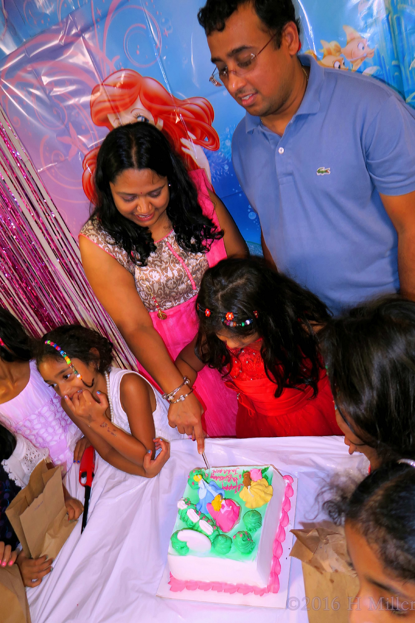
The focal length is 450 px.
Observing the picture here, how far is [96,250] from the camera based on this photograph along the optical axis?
166 centimetres

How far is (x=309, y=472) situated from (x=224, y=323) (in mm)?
518

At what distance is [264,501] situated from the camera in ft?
3.64

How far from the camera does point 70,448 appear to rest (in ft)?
5.81

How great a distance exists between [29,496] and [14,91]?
1587 mm

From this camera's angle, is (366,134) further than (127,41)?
No

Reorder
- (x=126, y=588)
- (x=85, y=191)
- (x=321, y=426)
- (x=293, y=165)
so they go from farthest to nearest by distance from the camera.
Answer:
(x=85, y=191) → (x=321, y=426) → (x=293, y=165) → (x=126, y=588)

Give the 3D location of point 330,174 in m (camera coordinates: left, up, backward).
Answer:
(-0.36, 0.41, -1.33)

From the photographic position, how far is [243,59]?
1.20m

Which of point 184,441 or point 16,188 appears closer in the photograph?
point 184,441

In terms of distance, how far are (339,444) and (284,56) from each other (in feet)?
3.60

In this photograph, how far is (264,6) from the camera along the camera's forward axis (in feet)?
3.79

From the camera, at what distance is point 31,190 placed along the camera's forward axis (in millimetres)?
2031

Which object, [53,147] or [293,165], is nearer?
[293,165]

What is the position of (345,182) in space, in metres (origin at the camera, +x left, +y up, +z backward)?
(-0.41, 0.38, -1.32)

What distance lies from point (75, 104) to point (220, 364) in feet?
3.98

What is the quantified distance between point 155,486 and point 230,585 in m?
0.40

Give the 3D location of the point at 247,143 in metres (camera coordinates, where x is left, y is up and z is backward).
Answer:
(-0.14, 0.58, -1.56)

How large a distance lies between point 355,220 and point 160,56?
3.21ft

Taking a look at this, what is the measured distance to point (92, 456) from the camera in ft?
5.08

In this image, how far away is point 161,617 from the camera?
102 centimetres

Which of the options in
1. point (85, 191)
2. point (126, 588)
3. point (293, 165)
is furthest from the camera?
point (85, 191)

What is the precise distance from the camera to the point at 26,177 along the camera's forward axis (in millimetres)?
2010
